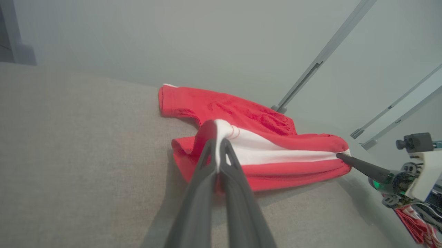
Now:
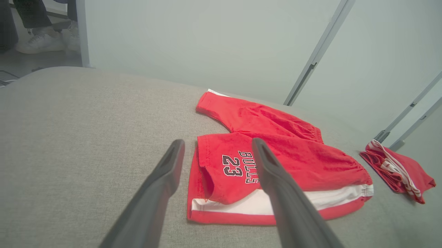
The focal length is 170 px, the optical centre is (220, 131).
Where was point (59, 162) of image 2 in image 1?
out of view
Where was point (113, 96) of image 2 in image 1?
[48, 165]
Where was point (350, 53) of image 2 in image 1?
[356, 54]
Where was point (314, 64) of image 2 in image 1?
[320, 63]
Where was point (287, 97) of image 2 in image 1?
[282, 96]
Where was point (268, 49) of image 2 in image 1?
[275, 39]
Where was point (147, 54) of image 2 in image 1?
[108, 29]
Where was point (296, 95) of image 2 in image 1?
[293, 94]
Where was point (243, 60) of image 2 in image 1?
[244, 51]
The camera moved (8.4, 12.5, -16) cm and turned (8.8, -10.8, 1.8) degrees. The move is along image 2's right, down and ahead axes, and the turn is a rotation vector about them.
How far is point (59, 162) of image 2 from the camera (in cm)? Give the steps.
Match in image 1: out of view, so can't triangulate
Depth by eye ≈ 19.5 cm
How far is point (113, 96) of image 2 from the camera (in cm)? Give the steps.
Match in image 1: (48, 165)
Lens distortion: too large to triangulate
Depth by eye ≈ 32.4 cm
